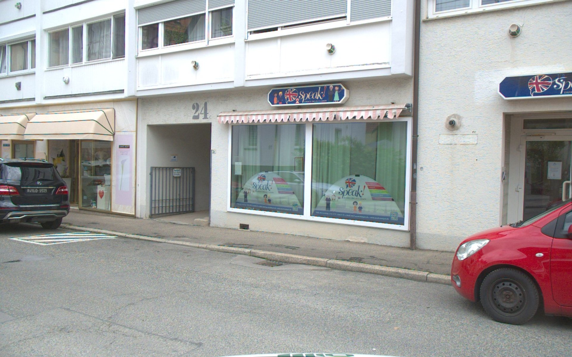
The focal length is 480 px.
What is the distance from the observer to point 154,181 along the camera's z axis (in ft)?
46.7

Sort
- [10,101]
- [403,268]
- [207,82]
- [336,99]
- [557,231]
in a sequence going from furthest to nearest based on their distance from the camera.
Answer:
[10,101]
[207,82]
[336,99]
[403,268]
[557,231]

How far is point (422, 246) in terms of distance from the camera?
9.45m

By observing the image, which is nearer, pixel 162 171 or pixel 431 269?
pixel 431 269

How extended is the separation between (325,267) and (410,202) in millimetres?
2300

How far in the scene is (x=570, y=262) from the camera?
4861mm

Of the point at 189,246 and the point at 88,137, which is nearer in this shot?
the point at 189,246

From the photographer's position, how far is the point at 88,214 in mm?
15377

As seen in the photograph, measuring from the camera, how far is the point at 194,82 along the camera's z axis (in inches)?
485

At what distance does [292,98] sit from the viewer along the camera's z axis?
10.9 metres

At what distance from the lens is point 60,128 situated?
1514cm

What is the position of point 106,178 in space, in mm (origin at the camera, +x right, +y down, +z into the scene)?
(-6100, 93, 15955)

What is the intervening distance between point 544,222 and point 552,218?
9 centimetres

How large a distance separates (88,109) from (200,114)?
489cm

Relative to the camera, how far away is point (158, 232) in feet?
39.6

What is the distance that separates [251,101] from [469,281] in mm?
7540

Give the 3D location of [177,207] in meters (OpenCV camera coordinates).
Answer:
(-3.54, 0.94, 14.99)

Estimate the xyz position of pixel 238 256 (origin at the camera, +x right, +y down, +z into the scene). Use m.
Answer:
(-1.02, 1.52, 9.44)

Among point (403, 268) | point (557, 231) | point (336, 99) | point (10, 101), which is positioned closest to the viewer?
point (557, 231)

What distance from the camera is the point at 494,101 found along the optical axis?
8.69 meters

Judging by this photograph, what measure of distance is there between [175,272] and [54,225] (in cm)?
654

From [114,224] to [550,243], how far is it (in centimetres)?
1145

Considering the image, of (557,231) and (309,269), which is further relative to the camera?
(309,269)
